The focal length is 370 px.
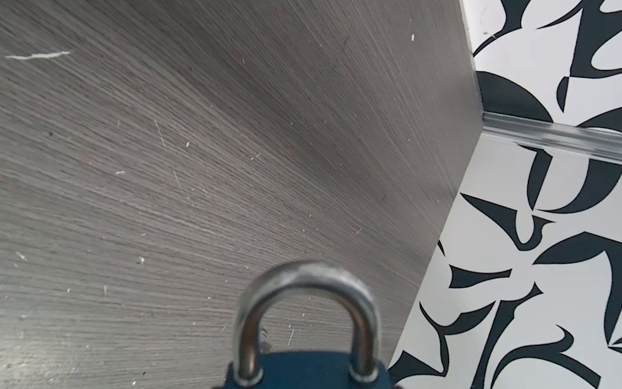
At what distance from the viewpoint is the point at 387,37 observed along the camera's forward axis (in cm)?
37.4

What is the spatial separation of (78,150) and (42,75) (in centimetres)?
3.5

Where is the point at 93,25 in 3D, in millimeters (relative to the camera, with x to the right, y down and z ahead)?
(-101, -73, 169)

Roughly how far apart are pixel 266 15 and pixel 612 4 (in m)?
0.464

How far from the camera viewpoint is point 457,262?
0.749 metres

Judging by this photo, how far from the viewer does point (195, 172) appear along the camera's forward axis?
23.4 centimetres

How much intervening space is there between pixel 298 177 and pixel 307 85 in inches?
2.85

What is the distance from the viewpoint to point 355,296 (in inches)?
2.94

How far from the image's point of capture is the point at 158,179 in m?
0.216

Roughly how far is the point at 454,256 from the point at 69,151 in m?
0.720

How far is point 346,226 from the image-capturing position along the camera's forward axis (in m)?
0.413

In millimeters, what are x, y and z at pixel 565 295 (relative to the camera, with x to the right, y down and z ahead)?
(441, 164, 650)

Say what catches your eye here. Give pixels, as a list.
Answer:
- silver shackle (307,319)

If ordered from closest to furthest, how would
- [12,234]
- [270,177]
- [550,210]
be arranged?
[12,234] → [270,177] → [550,210]

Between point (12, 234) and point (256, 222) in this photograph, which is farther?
point (256, 222)

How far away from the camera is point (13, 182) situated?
16.1 cm

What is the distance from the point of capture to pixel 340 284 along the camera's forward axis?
0.073 m

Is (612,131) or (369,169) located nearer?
(369,169)
